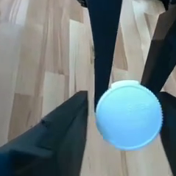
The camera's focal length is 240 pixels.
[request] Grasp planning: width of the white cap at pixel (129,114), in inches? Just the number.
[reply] 1.0
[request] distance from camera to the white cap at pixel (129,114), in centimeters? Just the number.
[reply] 9.3
